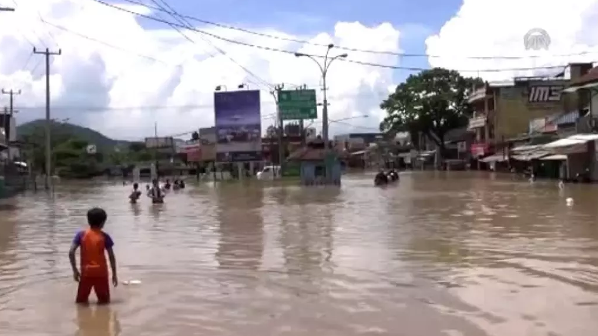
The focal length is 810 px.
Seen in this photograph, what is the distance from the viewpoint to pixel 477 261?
13985 millimetres

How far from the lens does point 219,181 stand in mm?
69445

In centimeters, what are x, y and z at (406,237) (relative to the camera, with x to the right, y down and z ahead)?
(246, 159, 1838)

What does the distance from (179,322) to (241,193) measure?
35151mm

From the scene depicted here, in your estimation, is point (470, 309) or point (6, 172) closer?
point (470, 309)

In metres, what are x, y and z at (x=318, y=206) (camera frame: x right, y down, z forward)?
(0.76, 1.48, 31.02)

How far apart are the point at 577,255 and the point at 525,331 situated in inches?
260

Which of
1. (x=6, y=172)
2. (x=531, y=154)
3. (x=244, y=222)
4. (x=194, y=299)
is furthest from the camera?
(x=6, y=172)

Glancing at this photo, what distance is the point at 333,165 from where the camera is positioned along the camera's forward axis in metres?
53.5

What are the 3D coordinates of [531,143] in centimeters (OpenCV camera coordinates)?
(1715, -180, 5952)

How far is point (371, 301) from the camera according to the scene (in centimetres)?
1036

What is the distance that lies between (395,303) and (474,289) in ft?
4.83

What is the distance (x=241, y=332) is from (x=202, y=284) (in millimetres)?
3497

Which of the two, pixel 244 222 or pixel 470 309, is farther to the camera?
pixel 244 222

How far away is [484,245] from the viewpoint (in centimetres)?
1655

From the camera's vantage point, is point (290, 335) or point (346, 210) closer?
point (290, 335)

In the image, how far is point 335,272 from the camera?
1302 cm

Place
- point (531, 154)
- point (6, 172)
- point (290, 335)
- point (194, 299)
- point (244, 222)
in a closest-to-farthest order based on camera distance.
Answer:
1. point (290, 335)
2. point (194, 299)
3. point (244, 222)
4. point (531, 154)
5. point (6, 172)

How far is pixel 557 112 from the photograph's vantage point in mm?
67226

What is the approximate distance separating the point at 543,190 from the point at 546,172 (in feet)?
63.2

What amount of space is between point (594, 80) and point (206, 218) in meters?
27.7

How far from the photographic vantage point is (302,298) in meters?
10.7

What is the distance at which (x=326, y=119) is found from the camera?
56305 millimetres
